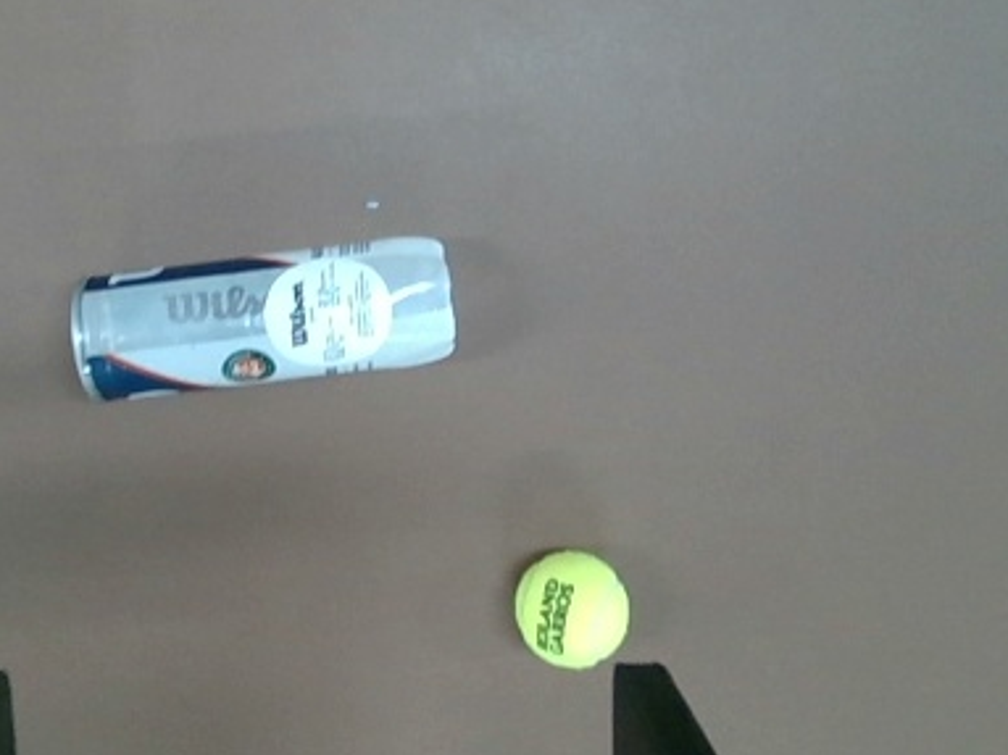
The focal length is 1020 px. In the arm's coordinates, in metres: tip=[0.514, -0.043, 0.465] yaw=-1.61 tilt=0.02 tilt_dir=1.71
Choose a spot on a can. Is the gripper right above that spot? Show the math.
Can: at (361, 306)
Going straight down, the gripper lands at: (370, 332)
Gap right in the picture ≈ -0.005 m
Gap up in the picture ≈ 0.015 m
Picture right, in the arm's axes = (cos(yaw), sin(yaw)) = (cos(-1.61), sin(-1.61)) = (-0.039, -0.999)
Picture up, in the arm's axes = (-sin(yaw), cos(yaw)) = (0.999, -0.039)
Move = gap right * picture right + gap up * picture up = -0.005 * (-0.039, -0.999) + 0.015 * (0.999, -0.039) = (0.015, 0.004) m
Goal = tip + move = (0.514, -0.043) + (0.015, 0.004) = (0.529, -0.039) m
Distance to move = sqrt(0.015^2 + 0.004^2) = 0.016 m
Lined up (within 0.02 m)? 0.016 < 0.02, so yes
